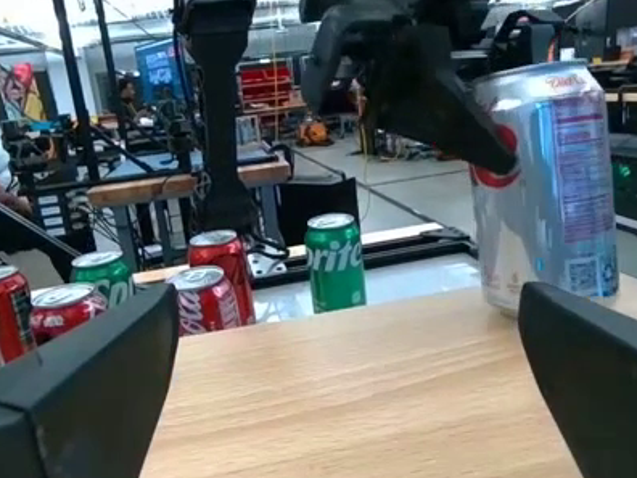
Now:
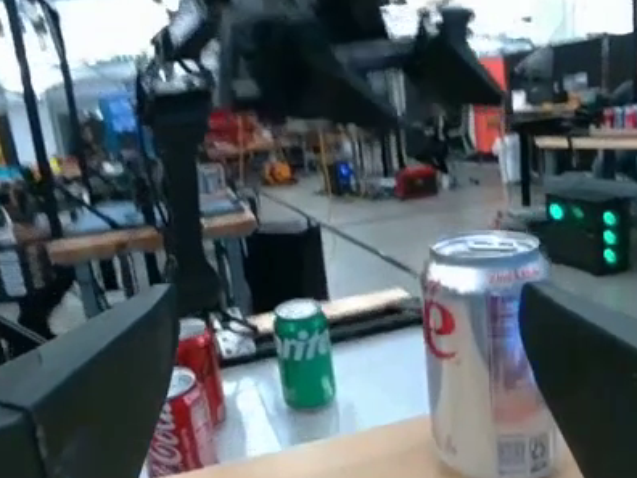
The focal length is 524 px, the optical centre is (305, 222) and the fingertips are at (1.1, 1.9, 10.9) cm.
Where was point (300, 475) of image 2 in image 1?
[328, 333]
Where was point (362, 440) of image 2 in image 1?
[394, 305]
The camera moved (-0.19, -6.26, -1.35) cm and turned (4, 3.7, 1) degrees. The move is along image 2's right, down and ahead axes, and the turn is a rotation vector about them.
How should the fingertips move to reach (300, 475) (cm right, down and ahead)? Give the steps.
In image 1: (328, 333)
Lens distortion: small
Without the rotation = (328, 333) rotated by (-4, -3.7, -1) degrees = (297, 372)
Parallax in y = 372 - 475 = -103 px
Pixels from centre = 372 - 222 = 150 px
Depth = (focal length * move down - pixels from centre * move ahead) / parallax = (524 * (-6.26) - 150 * (-1.35)) / (-103) = (-3280.24 - (-202.5)) / (-103) = -3077.74 / (-103) = 29.9 cm
Right of the camera = (x - centre x) * depth / focal length = (300 - 305) * 29.9 / 524 = -0.3 cm
Down from the camera = (y - centre y) * depth / focal length = (475 - 222) * 29.9 / 524 = 14.4 cm
Offset = (right, down, depth) - fingertips = (-0.3, 14.4, 29.9) - (1.1, 1.9, 10.9) = (-1.4, 12.5, 19.0) cm
Between the fingers? no
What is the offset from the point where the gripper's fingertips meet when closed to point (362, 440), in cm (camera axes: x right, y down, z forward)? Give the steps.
In image 1: (394, 305)
Lens distortion: small
Without the rotation = (394, 305) rotated by (-4, -3.7, -1) degrees = (362, 341)
Parallax in y = 341 - 440 = -99 px
Pixels from centre = 341 - 222 = 119 px
Depth = (focal length * move down - pixels from centre * move ahead) / parallax = (524 * (-6.26) - 119 * (-1.35)) / (-99) = (-3280.24 - (-160.65)) / (-99) = -3119.59 / (-99) = 31.5 cm
Right of the camera = (x - centre x) * depth / focal length = (362 - 305) * 31.5 / 524 = 3.4 cm
Down from the camera = (y - centre y) * depth / focal length = (440 - 222) * 31.5 / 524 = 13.1 cm
Offset = (right, down, depth) - fingertips = (3.4, 13.1, 31.5) - (1.1, 1.9, 10.9) = (2.3, 11.2, 20.6) cm
Between the fingers? no
